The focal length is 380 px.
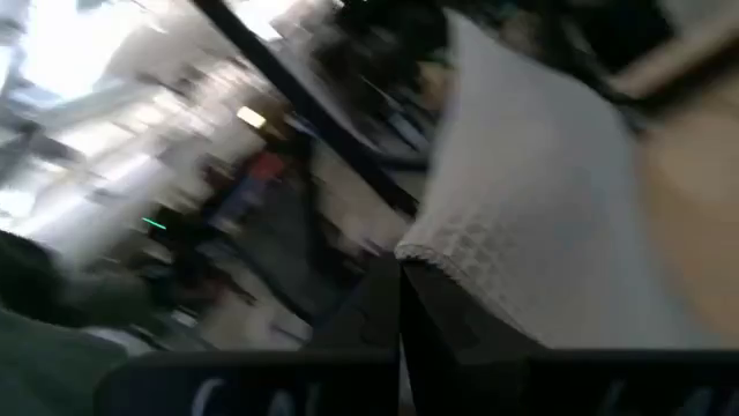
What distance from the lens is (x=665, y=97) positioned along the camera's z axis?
0.610 metres

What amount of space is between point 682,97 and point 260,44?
0.683m

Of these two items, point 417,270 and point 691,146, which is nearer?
point 417,270

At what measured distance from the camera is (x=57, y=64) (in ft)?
10.687

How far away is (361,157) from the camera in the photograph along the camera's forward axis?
2.352ft

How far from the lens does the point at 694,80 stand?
1.927ft

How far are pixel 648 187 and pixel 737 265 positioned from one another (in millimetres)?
170

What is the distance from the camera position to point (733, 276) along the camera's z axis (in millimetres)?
355

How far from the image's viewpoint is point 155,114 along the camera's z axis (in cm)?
363.6

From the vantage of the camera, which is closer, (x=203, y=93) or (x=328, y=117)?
(x=328, y=117)

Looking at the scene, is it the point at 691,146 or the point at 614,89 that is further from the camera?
the point at 614,89

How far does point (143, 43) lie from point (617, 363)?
437.4cm

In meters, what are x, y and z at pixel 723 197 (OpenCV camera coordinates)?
(0.401, -0.013, 0.419)

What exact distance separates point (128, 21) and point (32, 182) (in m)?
1.707

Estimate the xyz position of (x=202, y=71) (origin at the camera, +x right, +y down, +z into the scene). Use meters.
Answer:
(-1.628, -1.364, 3.703)

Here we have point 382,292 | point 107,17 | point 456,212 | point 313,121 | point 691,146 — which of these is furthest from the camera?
point 107,17

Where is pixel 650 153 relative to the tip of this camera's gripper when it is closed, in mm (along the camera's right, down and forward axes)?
(409, -101, 441)

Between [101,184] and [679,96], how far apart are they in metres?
4.232

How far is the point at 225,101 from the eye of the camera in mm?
3772

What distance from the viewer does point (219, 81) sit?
147.29 inches

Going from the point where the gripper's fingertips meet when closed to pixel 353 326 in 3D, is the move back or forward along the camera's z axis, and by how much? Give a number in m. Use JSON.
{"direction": "back", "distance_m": 0.045}

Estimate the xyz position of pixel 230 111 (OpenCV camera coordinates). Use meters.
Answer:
(-1.376, -0.980, 3.778)

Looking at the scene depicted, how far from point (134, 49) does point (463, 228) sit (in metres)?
4.319

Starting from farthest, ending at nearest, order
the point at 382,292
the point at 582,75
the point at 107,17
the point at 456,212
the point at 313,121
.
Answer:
the point at 107,17, the point at 313,121, the point at 582,75, the point at 456,212, the point at 382,292

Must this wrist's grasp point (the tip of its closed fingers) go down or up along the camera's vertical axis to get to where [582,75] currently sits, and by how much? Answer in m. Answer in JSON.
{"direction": "up", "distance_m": 0.228}

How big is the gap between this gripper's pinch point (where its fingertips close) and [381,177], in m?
0.632

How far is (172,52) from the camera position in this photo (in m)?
3.616
